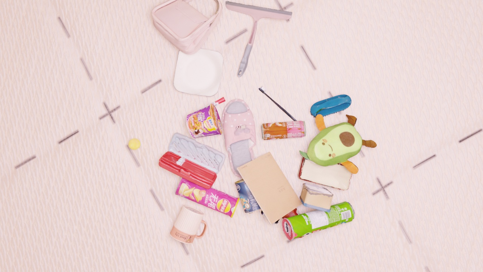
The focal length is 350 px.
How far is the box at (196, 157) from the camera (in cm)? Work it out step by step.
Edge pixels: (163, 154), (215, 179)
Actual span parallel to the image plane ≈ 19.8 cm
Span in pixels = √((215 - 163)² + (179 - 154)²) = 58 px
Depth = focal length × actual span / span in pixels = 350 × 19.8 / 58 = 119.5 cm
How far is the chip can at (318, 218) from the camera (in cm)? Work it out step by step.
Edge pixels: (282, 230), (354, 211)
Actual span parallel to the image plane ≈ 24.1 cm
Span in pixels = √((354 - 282)² + (230 - 211)²) = 74 px
Depth = focal length × actual span / span in pixels = 350 × 24.1 / 74 = 114.0 cm
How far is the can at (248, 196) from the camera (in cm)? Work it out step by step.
Edge pixels: (240, 179), (253, 211)
Actual span parallel to the image plane ≈ 11.7 cm
Span in pixels = √((253 - 240)² + (211 - 179)²) = 35 px
Depth = focal length × actual span / span in pixels = 350 × 11.7 / 35 = 117.0 cm
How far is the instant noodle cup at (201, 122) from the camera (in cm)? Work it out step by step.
Edge pixels: (187, 128), (220, 117)
Actual span parallel to the image plane ≈ 11.7 cm
Span in pixels = √((220 - 187)² + (128 - 117)²) = 35 px
Depth = focal length × actual span / span in pixels = 350 × 11.7 / 35 = 117.0 cm
